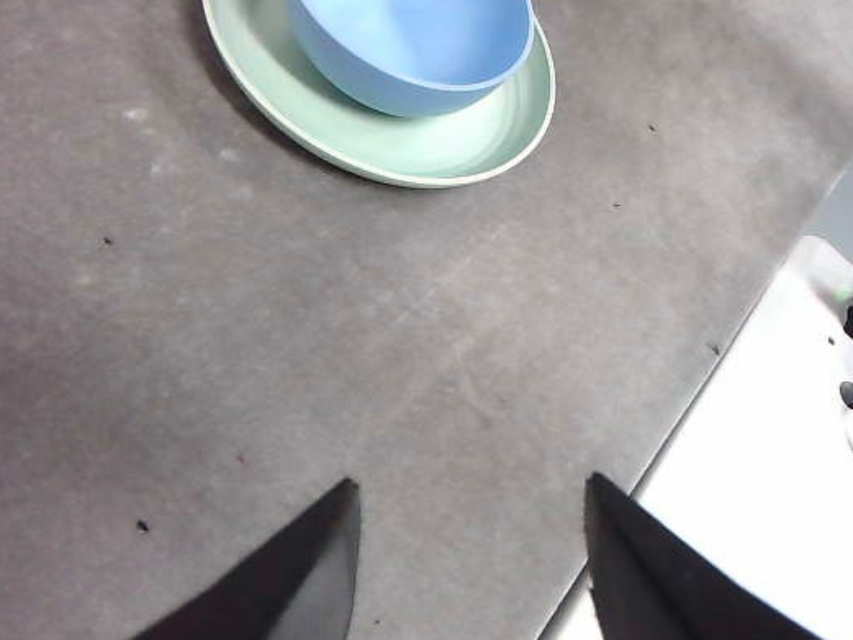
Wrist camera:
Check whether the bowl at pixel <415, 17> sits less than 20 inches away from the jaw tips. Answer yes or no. yes
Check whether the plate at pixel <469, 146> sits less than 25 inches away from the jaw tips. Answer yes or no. yes
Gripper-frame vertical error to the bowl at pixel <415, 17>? up 3.3 inches
